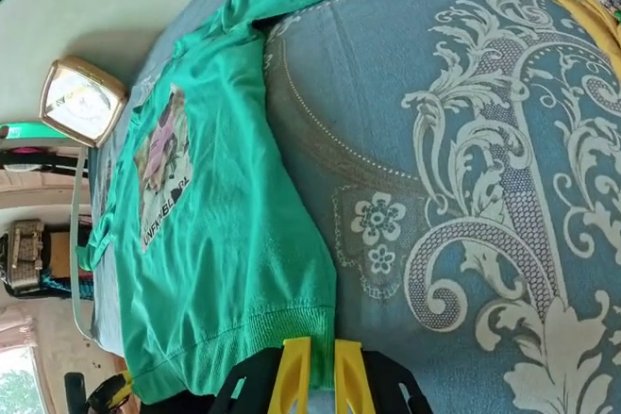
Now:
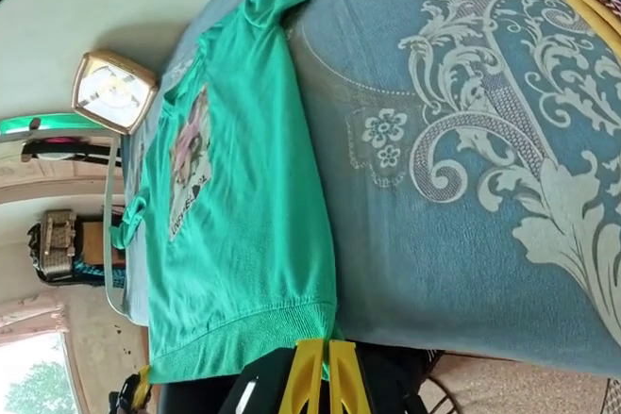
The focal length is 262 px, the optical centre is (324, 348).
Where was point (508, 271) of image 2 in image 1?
[493, 413]
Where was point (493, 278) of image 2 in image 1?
out of view
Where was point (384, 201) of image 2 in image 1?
[373, 314]
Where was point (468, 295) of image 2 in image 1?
out of view
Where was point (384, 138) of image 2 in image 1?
[377, 233]
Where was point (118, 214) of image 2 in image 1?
[85, 227]
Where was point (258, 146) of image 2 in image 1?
[230, 207]
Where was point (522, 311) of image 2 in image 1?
out of view
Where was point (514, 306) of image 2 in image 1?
out of view
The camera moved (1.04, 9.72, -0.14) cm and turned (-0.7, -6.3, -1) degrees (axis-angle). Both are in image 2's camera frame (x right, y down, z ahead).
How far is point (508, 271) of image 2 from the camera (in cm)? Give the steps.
Same point in image 1: (493, 413)
Lens distortion: too large to triangulate
Depth by eye ≈ 14.7 cm
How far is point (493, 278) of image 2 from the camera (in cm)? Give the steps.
Same point in image 1: out of view, so can't triangulate
Depth by eye ≈ 15.5 cm
